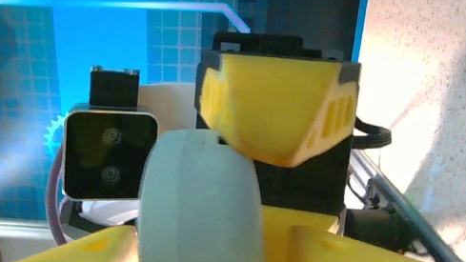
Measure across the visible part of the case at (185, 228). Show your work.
Physical size ≈ 2.6 cm
Edge pixels: (138, 231), (261, 224)
Size in pixels = sqrt((261 - 138)^2 + (231 - 224)^2) = 123 px
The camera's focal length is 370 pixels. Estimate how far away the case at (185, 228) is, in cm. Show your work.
Depth = focal length * physical size / size in pixels = 370 * 2.6 / 123 = 7.8 cm
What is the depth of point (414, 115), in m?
0.475
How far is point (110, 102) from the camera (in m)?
0.175
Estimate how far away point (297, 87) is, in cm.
9.8
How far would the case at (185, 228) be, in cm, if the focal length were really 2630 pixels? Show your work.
Depth = focal length * physical size / size in pixels = 2630 * 2.6 / 123 = 55.6 cm
